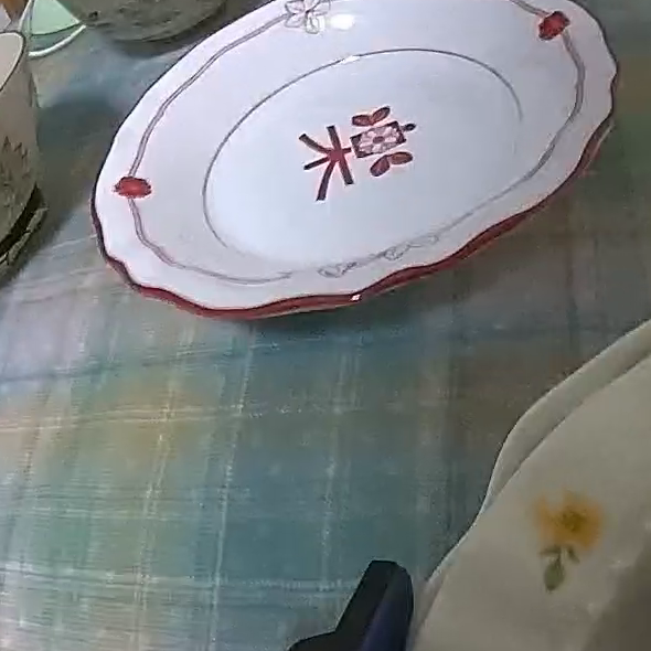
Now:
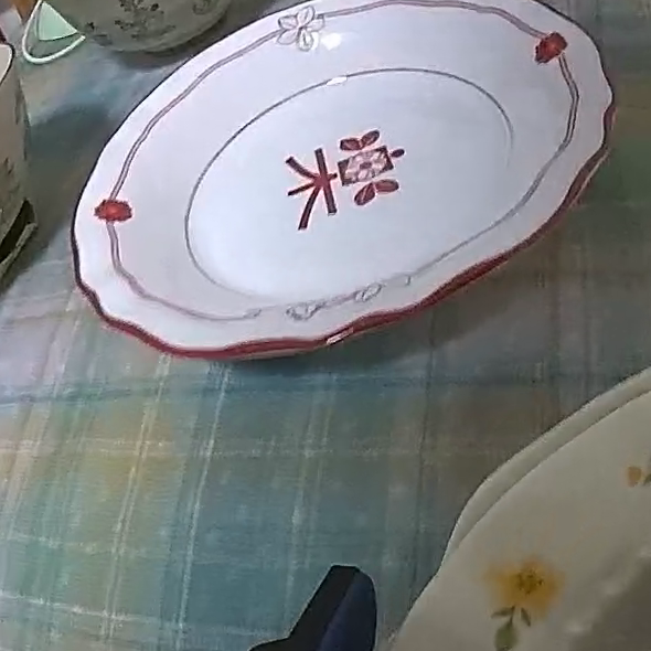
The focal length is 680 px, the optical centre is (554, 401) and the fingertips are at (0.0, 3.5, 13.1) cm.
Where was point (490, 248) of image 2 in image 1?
[511, 207]
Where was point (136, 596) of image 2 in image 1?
[169, 557]
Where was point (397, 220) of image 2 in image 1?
[414, 187]
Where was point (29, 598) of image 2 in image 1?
[57, 569]
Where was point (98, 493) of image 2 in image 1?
[126, 461]
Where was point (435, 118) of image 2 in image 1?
[444, 94]
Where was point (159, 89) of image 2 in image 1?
[169, 74]
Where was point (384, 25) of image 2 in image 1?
[391, 7]
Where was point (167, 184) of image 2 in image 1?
[182, 163]
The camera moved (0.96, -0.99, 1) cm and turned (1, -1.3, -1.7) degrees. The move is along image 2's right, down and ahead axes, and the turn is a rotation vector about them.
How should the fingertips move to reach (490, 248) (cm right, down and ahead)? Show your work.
Same point in image 1: (511, 207)
Lens distortion: small
Corrected for the turn = (511, 207) rotated by (-1, 1.3, 1.7) degrees = (532, 219)
Shift in x = 532 − 490 = 42 px
Pixels from centre = 532 − 554 = -22 px
Depth = (focal length × move right − pixels from centre × move ahead) / shift = (680 × 0.96 − (-22) × 1) / 42 = (652.8 − (-22)) / 42 = 674.8 / 42 = 16.1 cm
Right of the camera = (x − centre x) × depth / focal length = (490 − 554) × 16.1 / 680 = -1.5 cm
Down from the camera = (y − centre y) × depth / focal length = (248 − 401) × 16.1 / 680 = -3.6 cm
Offset = (right, down, depth) − fingertips = (-1.5, -3.6, 16.1) − (0.0, 3.5, 13.1) = (-1.5, -7.1, 3.0) cm
Between the fingers? no
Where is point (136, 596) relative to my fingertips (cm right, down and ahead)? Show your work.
Same point in image 1: (169, 557)
Lens distortion: too large to triangulate
Depth ≈ 14.9 cm
Right of the camera ≈ -11.0 cm
Down from the camera ≈ 5.1 cm
Offset = (right, down, depth) − fingertips = (-11.0, 5.1, 14.9) − (0.0, 3.5, 13.1) = (-11.0, 1.6, 1.8) cm
Between the fingers? no
